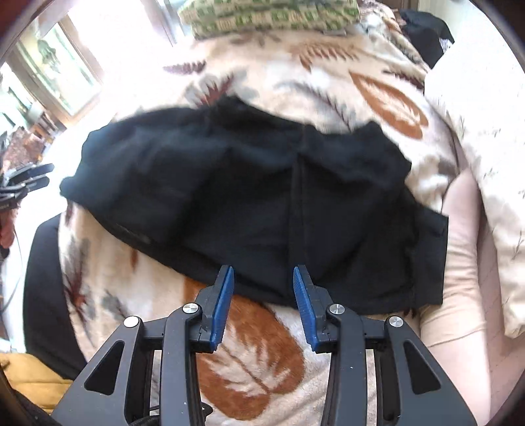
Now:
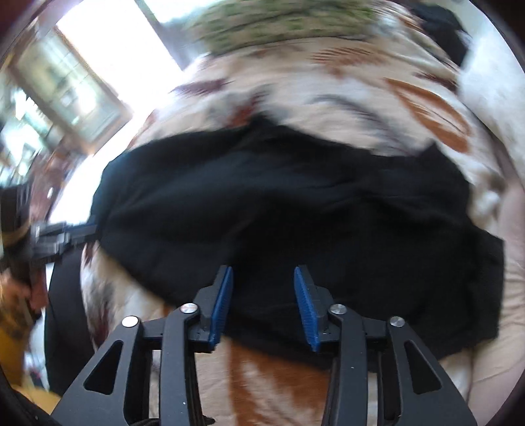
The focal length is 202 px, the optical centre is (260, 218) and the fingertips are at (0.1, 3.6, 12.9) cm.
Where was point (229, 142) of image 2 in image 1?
[200, 117]
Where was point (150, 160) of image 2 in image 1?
[129, 132]
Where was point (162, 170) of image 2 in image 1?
[139, 142]
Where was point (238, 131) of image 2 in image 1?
[208, 108]
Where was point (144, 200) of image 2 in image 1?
[121, 168]
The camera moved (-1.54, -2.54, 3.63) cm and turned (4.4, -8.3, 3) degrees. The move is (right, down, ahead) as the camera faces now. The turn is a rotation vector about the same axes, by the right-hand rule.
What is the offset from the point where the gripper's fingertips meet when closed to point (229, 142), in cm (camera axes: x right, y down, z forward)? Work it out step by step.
Same point in image 1: (200, 117)
Lens distortion: too large to triangulate
Estimated depth ≈ 21.2 cm
Right of the camera ≈ -3.5 cm
Down from the camera ≈ -8.4 cm
From the fingertips = (right, down, depth) − fingertips = (-3.5, -8.4, 21.2) − (0.1, 3.6, 12.9) = (-3.6, -12.0, 8.3) cm
Would closing now pinch that exact spot? no
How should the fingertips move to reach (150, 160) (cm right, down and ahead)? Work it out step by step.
Same point in image 1: (129, 132)
Lens distortion: too large to triangulate
Estimated depth ≈ 24.6 cm
Right of the camera ≈ -15.5 cm
Down from the camera ≈ -8.2 cm
From the fingertips = (right, down, depth) − fingertips = (-15.5, -8.2, 24.6) − (0.1, 3.6, 12.9) = (-15.6, -11.8, 11.7) cm
Would closing now pinch that exact spot? no
